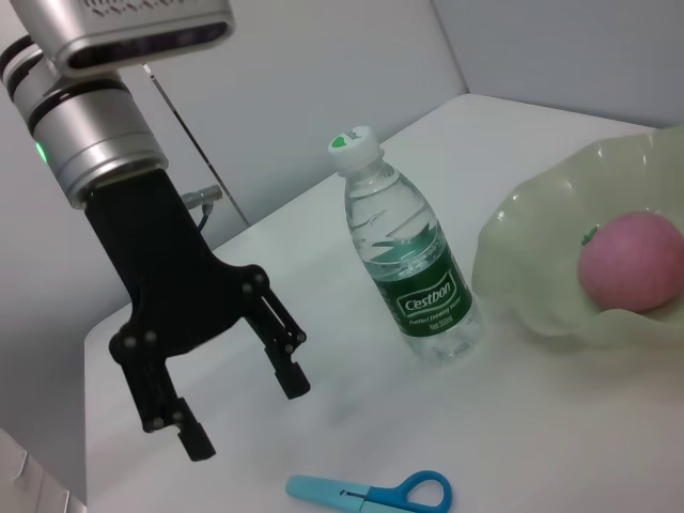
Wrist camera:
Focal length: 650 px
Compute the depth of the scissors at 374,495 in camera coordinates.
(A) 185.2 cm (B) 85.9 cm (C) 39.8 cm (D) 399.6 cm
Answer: (C) 39.8 cm
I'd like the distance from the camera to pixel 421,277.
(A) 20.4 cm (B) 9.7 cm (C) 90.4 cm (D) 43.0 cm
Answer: (D) 43.0 cm
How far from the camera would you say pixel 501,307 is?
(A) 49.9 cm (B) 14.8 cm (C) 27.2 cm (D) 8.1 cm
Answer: (A) 49.9 cm
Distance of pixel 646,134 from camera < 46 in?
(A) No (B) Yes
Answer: (B) Yes
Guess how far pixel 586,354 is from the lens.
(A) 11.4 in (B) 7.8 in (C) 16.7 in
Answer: (C) 16.7 in
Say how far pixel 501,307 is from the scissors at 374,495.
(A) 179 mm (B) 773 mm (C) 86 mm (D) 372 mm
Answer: (A) 179 mm
